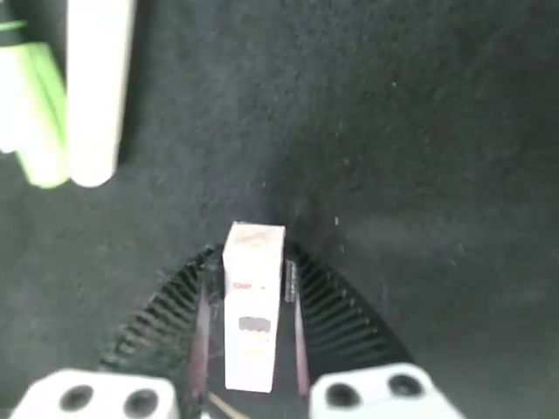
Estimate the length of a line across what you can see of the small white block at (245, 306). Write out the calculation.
True size ≈ 1.7 cm
Opposite edges: (225, 305), (278, 309)
Size in pixels = √((278 − 225)² + (309 − 305)²) = 53 px
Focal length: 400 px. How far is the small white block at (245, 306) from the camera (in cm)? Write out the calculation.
Distance from the camera = focal length × true size / size in pixels = 400 × 1.7 / 53 = 12.8 cm
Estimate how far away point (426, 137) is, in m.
0.110
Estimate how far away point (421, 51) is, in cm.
9.7
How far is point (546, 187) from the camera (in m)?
0.115
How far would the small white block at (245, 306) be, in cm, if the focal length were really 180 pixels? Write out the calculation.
Distance from the camera = focal length × true size / size in pixels = 180 × 1.7 / 53 = 5.8 cm
